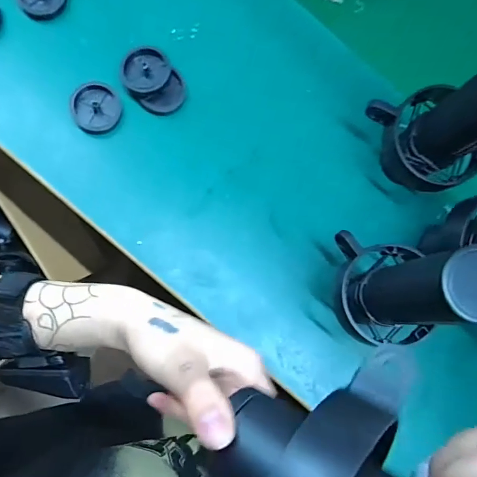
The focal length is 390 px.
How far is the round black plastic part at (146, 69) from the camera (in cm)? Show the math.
Opposite edges: (121, 72), (172, 72)
Real size ≈ 5.3 cm
Size in the image = 172 - 121 = 51 px
Depth = focal length · real size / size in the image = 390 · 5.3 / 51 = 40.5 cm
